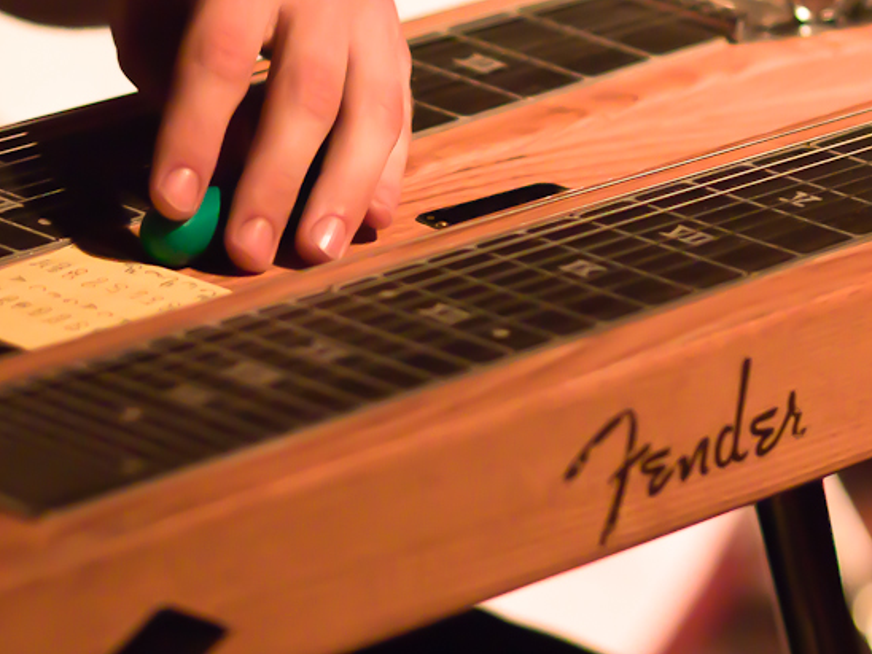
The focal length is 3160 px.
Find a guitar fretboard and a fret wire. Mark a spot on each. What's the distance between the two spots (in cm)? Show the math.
Guitar fretboard: pixel (498, 298), depth ≈ 81.3 cm
Fret wire: pixel (113, 424), depth ≈ 75.4 cm
Gap across the image ≈ 10.1 cm
Depth gap = 81.3 - 75.4 = 5.9 cm
Total distance = sqrt(gap across the image^2 + depth gap^2) = sqrt(10.1^2 + 5.9^2) = 11.7 cm
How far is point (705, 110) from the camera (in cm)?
95.1
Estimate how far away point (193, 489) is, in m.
0.716
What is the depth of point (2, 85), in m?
1.561
